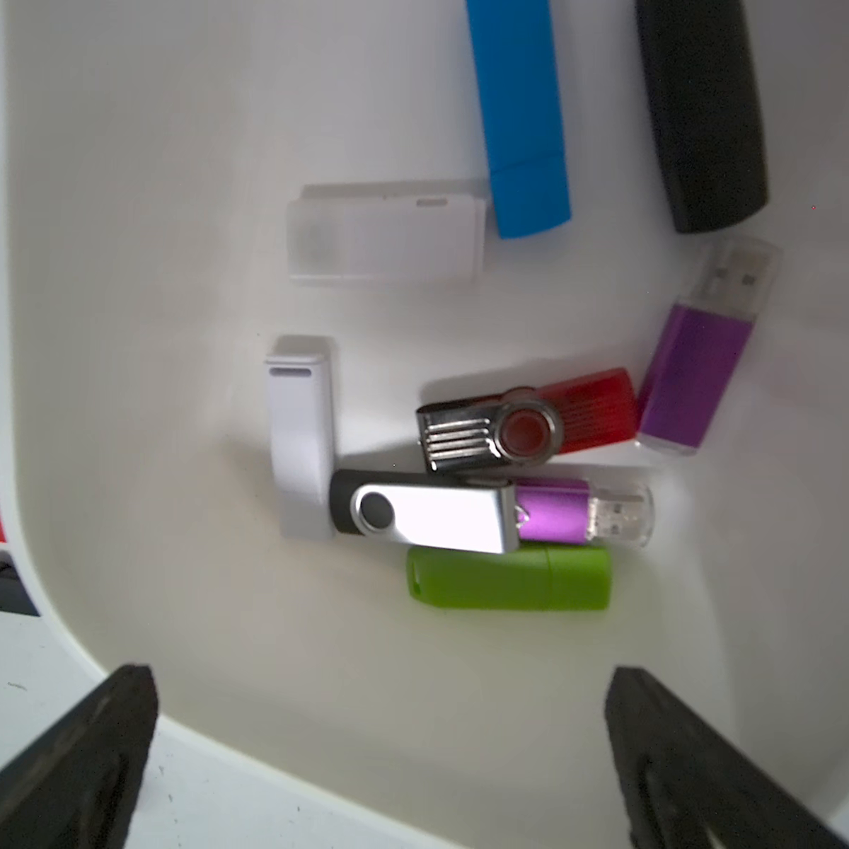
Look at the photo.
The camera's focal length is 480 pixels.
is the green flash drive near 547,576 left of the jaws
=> No.
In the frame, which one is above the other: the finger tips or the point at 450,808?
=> The finger tips.
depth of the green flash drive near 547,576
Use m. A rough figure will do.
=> 0.14m.
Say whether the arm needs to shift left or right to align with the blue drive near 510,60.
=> Right.
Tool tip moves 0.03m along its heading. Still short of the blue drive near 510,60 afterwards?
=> Yes.
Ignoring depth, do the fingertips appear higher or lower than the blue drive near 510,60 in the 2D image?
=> Lower.
